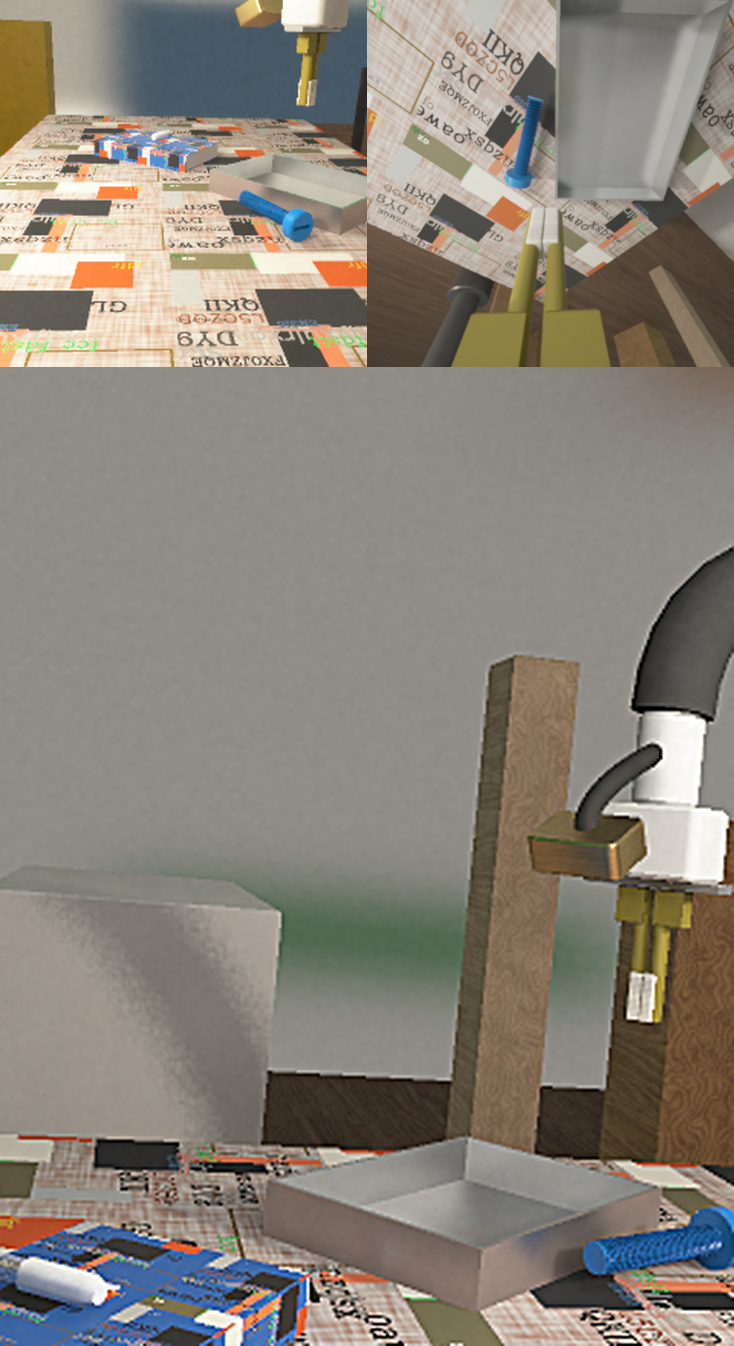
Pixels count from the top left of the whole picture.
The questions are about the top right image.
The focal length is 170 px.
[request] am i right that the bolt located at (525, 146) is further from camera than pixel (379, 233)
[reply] No.
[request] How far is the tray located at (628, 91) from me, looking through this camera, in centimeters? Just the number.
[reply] 21.1
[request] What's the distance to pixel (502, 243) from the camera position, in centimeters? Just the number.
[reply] 34.2
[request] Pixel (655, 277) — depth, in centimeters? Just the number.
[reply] 142.6
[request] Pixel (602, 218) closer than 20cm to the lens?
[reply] No.
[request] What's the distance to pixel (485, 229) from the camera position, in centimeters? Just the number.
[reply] 32.5
